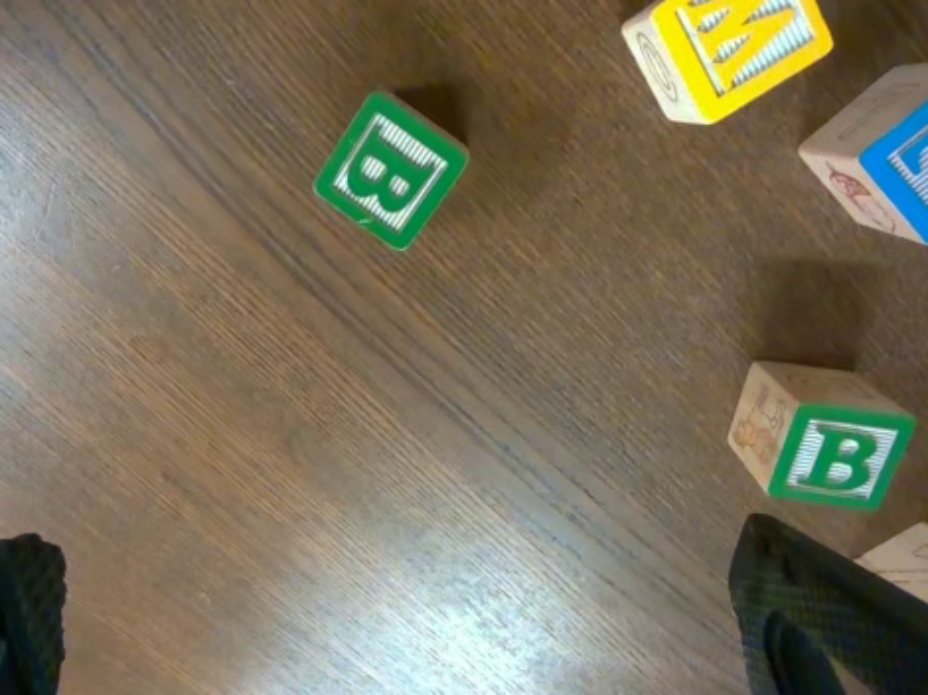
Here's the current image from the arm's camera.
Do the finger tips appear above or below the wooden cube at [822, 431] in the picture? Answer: below
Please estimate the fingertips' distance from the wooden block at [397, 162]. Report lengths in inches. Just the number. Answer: 4.1
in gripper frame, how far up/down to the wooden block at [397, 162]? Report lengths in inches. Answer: 1.6 up
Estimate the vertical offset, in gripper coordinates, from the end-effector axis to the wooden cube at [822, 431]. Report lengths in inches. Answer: 1.0 down
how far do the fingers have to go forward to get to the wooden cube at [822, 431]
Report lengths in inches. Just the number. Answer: 2.9
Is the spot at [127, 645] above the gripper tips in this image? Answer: no
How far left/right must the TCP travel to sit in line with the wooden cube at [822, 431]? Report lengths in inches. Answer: 4.7 right
